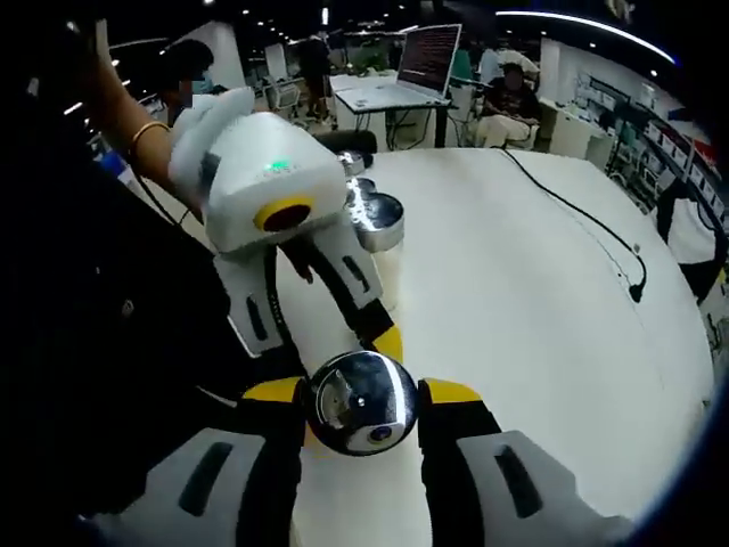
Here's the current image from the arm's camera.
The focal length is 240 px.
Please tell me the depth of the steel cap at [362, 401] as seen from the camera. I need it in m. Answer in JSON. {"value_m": 0.097}
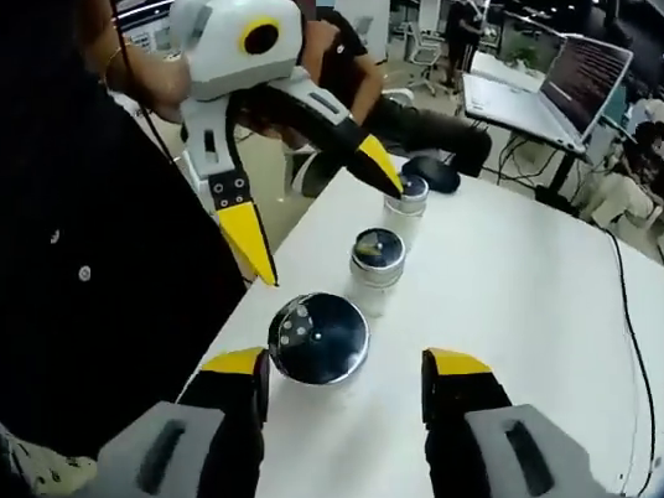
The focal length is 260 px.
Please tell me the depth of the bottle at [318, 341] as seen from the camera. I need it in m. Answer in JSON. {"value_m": 0.126}
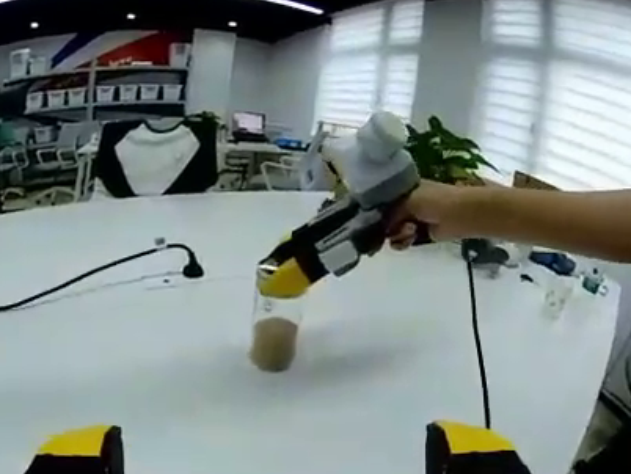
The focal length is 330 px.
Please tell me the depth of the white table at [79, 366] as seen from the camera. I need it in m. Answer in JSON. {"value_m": 0.283}
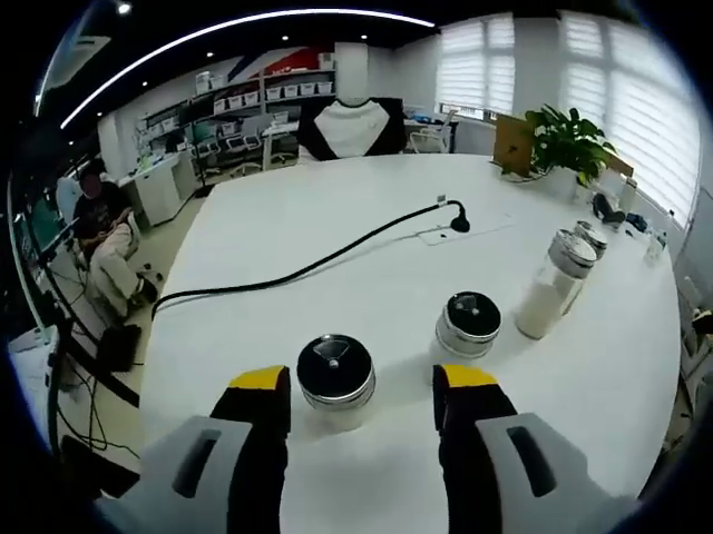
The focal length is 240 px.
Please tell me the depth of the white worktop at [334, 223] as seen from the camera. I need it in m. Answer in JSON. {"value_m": 0.424}
